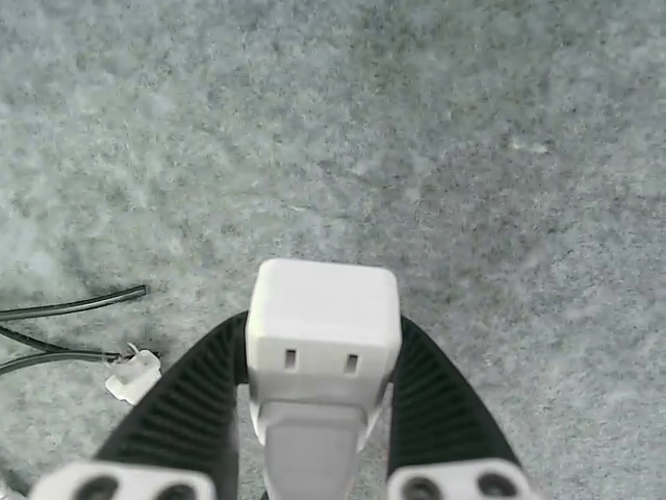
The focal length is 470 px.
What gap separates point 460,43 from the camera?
193 mm

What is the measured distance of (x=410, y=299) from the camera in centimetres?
23.4

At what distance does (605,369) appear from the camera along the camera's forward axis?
24.6 centimetres

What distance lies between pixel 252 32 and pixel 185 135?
50 millimetres

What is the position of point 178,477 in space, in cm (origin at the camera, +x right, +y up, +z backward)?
(-2.6, -3.6, -7.4)

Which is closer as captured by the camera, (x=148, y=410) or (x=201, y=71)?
(x=148, y=410)

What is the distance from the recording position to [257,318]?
0.11m

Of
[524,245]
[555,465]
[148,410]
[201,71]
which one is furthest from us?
[555,465]

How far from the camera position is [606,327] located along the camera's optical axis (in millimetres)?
237

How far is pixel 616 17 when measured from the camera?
0.622 feet

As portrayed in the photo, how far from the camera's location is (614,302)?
23.2 cm

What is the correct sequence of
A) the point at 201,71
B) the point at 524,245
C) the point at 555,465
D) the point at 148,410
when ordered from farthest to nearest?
the point at 555,465 > the point at 524,245 > the point at 201,71 > the point at 148,410

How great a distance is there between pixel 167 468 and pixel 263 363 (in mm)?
35

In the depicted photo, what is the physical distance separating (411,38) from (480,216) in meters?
0.08

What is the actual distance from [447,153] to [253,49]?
0.09 meters

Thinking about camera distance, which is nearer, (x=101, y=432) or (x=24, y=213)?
(x=24, y=213)

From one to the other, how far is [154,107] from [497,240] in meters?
0.16

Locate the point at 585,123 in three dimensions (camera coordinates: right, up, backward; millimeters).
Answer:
(105, 55, -203)

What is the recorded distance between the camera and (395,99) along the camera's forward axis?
0.20 meters

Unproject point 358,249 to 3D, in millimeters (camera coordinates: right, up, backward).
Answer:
(7, 1, -223)

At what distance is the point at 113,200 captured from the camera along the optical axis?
0.21 meters

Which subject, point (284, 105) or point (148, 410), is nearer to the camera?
point (148, 410)
